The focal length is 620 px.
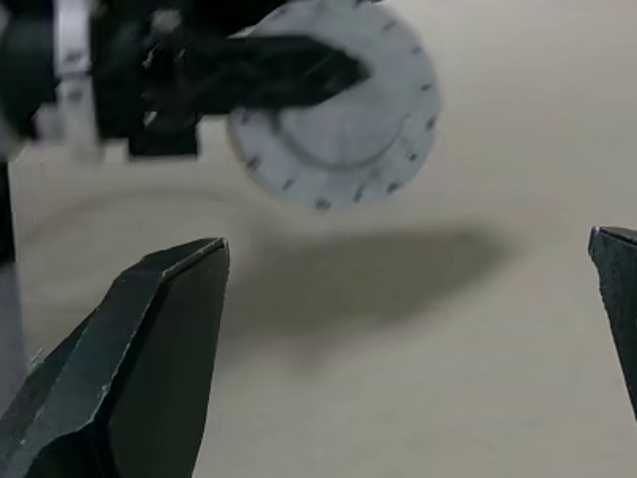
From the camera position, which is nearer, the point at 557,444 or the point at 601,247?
the point at 601,247

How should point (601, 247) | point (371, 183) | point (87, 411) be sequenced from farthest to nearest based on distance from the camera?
point (371, 183) > point (601, 247) > point (87, 411)

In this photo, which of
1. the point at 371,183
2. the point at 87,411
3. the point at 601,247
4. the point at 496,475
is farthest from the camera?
the point at 371,183

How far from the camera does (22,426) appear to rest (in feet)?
0.203

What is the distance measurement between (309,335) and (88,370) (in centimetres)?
20.3

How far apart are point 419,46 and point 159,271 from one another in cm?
19.9

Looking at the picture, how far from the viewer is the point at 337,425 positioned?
232mm

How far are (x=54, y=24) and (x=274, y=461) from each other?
184 millimetres

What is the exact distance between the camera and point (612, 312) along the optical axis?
0.095m

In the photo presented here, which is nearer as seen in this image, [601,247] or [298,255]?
[601,247]

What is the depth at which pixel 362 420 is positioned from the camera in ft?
0.765

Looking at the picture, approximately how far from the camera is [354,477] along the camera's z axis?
0.706ft

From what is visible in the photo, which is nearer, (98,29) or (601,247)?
(601,247)

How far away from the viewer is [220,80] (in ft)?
0.780

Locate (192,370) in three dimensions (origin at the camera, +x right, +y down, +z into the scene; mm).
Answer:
(-17, 18, 85)

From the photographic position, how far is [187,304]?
0.083 m

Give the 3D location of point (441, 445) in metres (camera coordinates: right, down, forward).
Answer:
(0.044, 0.073, 0.221)

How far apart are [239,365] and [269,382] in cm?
1.6

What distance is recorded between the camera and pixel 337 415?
0.235 meters

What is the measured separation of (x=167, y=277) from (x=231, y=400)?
17.6 cm

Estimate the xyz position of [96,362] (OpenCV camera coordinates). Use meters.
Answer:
(-0.023, 0.013, 0.067)

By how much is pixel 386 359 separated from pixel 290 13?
0.145m

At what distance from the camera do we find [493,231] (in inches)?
12.20
